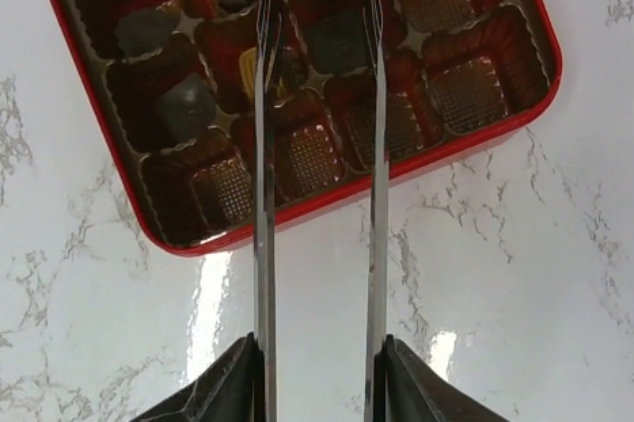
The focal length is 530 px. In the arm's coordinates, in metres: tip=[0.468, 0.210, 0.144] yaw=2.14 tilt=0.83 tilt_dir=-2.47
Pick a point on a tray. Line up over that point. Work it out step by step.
Tray: at (158, 23)
Going straight down, the gripper lands at: (347, 306)
Offset right in the image: about -0.090 m
Offset up in the image: about 0.138 m
Image right, in the arm's axes = (cos(yaw), sin(yaw)) = (cos(2.14), sin(2.14)) = (-0.539, 0.842)
Image up, in the arm's axes = (-sin(yaw), cos(yaw)) = (-0.842, -0.539)
Move = offset right * image right + offset up * image up = -0.090 * (-0.539, 0.842) + 0.138 * (-0.842, -0.539) = (-0.068, -0.150) m
Target = tip + move = (0.468, 0.210) + (-0.068, -0.150) = (0.400, 0.060) m
Distance to move = sqrt((-0.068)^2 + (-0.150)^2) = 0.165 m
Already lined up (within 0.02 m)? 0.165 >= 0.02, so no
